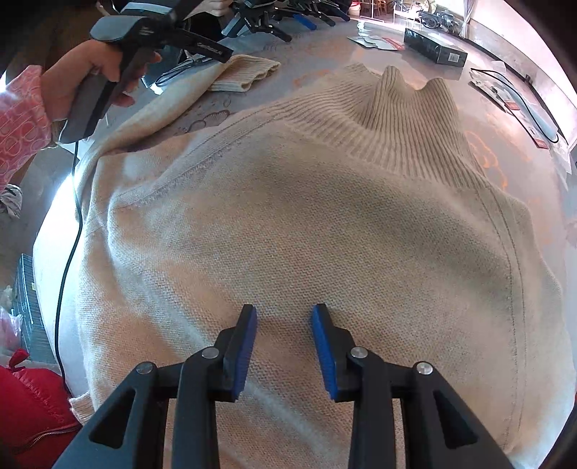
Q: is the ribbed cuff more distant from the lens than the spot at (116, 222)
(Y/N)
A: Y
